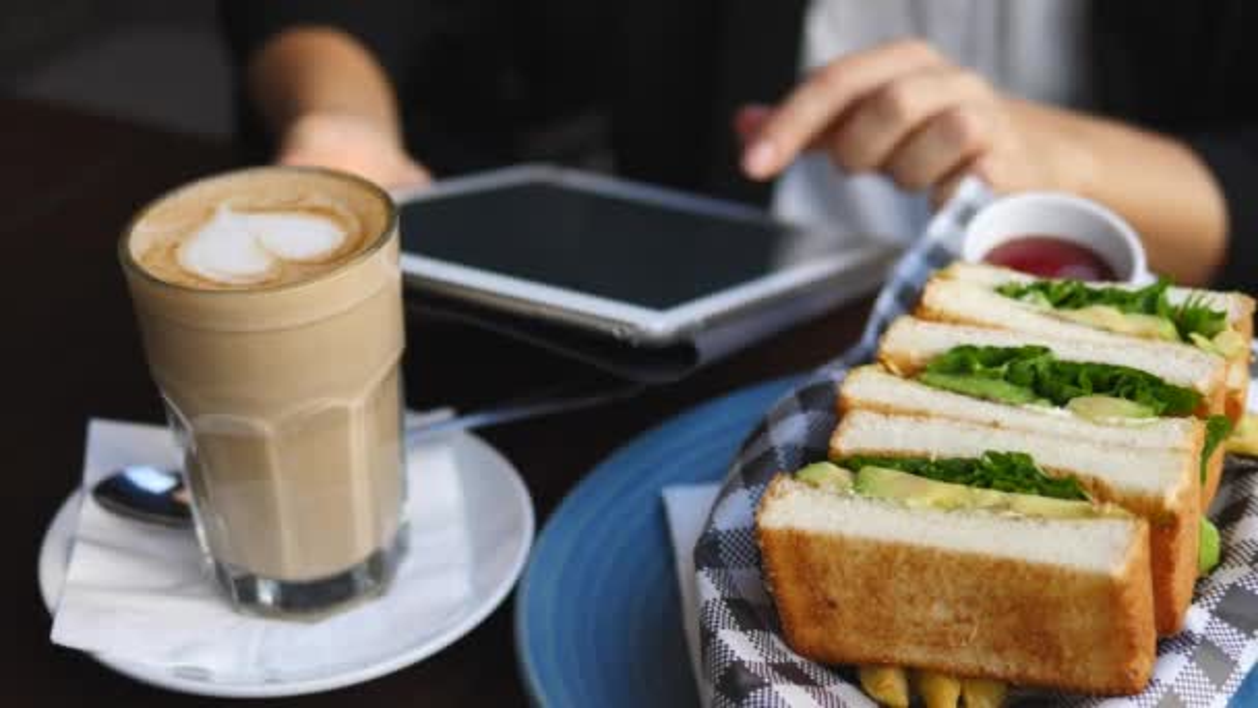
**Not the pixel distance, the real one: how far is the sandwich seen at [961, 572] from the tablet seen at [619, 253]? Roughly is fine.**
24 centimeters

**The white napkin seen at [193, 615] is it farther from camera than the tablet seen at [619, 253]?**
No

**Can you estimate how far the white napkin seen at [193, 615] is from the spot at [1, 307]? Roughly is fine.**
24 centimeters

**From the camera's viewpoint, is the sandwich seen at [961, 572] closer in than the tablet case?**
Yes

**How much distance separates the camera from the latte glass seen at [282, 379]? Roughly is fine.**
61 centimeters

**If you measured from the camera, would the spot at [1, 307] or the spot at [251, 251] be closer?**
The spot at [251, 251]

